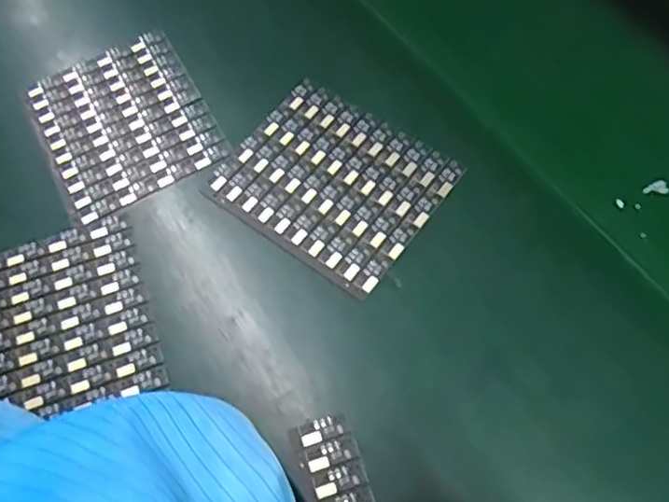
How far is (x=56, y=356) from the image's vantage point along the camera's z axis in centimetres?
28.3

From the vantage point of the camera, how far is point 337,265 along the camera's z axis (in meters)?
0.29

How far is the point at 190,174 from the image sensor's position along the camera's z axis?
32.2 centimetres

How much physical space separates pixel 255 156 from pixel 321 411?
0.13 meters

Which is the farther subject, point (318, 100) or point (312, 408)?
point (318, 100)

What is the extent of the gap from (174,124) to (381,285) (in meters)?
0.14

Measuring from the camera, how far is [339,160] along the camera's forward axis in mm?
317

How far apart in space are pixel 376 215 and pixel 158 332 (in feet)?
0.37

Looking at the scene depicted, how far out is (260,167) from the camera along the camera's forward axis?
0.32 metres

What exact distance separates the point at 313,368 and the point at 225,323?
0.146ft

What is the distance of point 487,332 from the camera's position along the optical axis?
272 mm

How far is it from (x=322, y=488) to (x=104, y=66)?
25.5cm

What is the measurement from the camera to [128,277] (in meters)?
0.30

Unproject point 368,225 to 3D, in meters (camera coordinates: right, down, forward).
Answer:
(0.016, -0.012, 0.299)

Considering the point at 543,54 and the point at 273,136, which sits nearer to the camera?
the point at 273,136

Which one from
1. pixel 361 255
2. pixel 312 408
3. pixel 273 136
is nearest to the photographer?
pixel 312 408

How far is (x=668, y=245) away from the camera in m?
0.29

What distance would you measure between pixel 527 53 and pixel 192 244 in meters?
0.27

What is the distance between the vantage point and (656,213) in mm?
300

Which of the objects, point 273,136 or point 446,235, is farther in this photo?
point 273,136

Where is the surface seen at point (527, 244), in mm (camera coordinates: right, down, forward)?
(88, -3, 289)

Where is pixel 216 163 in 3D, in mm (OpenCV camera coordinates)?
(-59, -44, 323)

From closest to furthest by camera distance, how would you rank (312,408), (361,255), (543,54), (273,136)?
(312,408), (361,255), (273,136), (543,54)
